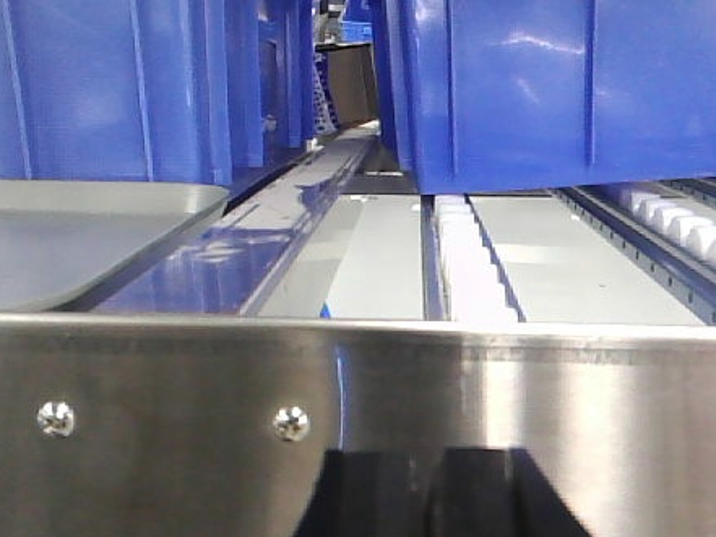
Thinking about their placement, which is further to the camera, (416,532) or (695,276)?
(695,276)

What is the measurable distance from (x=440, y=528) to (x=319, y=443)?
0.103 metres

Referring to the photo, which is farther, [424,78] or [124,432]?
[424,78]

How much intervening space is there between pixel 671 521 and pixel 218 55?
1.162 feet

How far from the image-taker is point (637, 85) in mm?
571

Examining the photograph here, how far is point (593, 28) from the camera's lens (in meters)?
0.560

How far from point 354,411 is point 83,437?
6.6cm

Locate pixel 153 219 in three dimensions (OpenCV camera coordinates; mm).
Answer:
(-103, -25, 416)

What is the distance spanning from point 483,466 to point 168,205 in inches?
13.77

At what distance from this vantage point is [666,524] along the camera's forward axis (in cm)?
18.9

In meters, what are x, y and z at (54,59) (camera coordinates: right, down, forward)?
(-0.158, -0.109, 0.437)

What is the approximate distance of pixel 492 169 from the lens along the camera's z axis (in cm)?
58.5

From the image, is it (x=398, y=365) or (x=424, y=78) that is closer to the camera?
(x=398, y=365)

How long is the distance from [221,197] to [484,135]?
0.233 meters

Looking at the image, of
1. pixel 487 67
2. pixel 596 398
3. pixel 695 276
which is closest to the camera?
pixel 596 398

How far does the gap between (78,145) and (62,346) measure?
279mm

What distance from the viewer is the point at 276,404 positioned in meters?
0.190

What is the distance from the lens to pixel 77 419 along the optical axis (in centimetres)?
19.8

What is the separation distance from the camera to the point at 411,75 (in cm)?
57.2

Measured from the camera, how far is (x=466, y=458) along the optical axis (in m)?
0.115

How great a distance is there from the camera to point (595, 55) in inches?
22.22

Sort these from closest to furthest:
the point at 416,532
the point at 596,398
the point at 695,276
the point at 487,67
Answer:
the point at 416,532, the point at 596,398, the point at 695,276, the point at 487,67

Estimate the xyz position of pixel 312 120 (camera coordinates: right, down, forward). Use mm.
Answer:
(-46, -150, 821)
